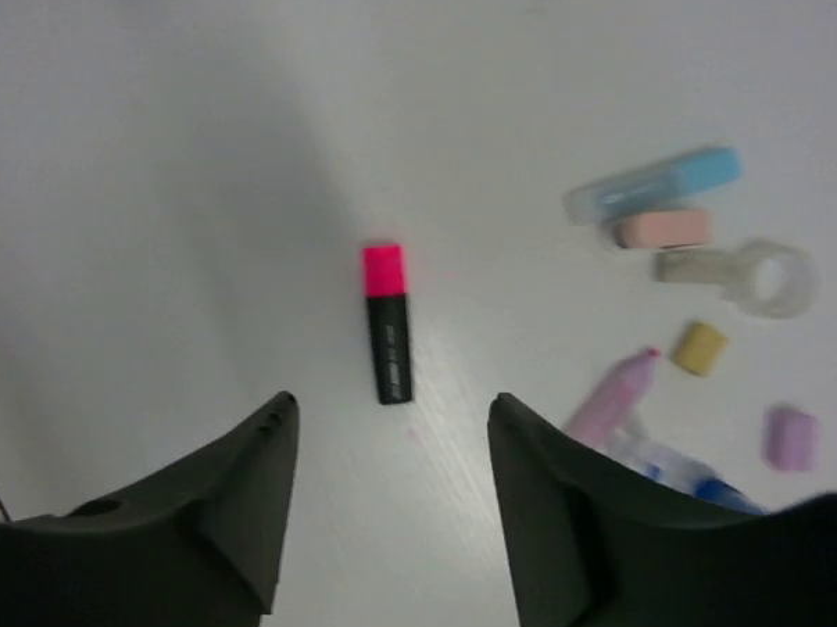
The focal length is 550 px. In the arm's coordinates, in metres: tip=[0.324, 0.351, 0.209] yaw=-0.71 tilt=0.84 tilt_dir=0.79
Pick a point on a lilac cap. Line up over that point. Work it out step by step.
Lilac cap: pixel (791, 436)
Where the gripper would land: (372, 353)
Error right in the image ≈ 0.289 m
Error up in the image ≈ -0.062 m
Image right, in the arm's axes = (cos(yaw), sin(yaw)) = (cos(-0.71), sin(-0.71)) = (0.758, -0.652)
Image up, in the arm's axes = (-sin(yaw), cos(yaw)) = (0.652, 0.758)
Move = error right · image right + error up · image up = 0.289 · (0.758, -0.652) + (-0.062) · (0.652, 0.758) = (0.179, -0.235) m
Target = tip + move = (0.324, 0.351) + (0.179, -0.235) = (0.503, 0.116) m
Length of the move = √(0.179² + (-0.235)²) = 0.295 m
Lined up already (within 0.02 m)? 0.295 ≥ 0.02, so no
